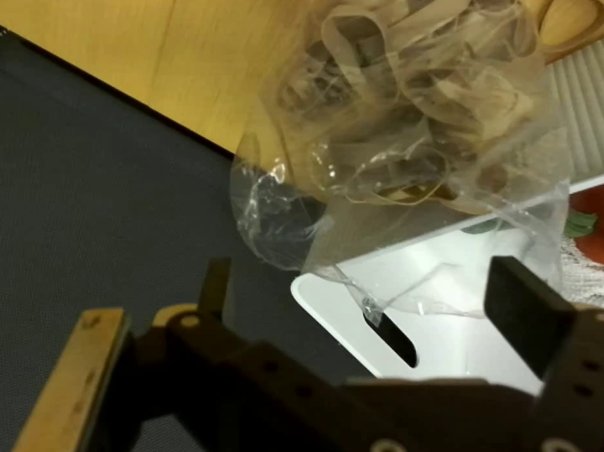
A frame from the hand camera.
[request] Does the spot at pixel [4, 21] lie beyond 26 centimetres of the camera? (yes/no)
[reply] yes
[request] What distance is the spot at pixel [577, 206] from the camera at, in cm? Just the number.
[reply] 41.7
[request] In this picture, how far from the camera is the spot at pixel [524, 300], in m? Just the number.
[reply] 0.139
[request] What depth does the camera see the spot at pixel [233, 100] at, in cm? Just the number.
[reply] 46.9
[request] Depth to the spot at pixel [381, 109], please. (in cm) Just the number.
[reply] 24.1
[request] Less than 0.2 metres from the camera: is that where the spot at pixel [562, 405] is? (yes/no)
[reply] yes
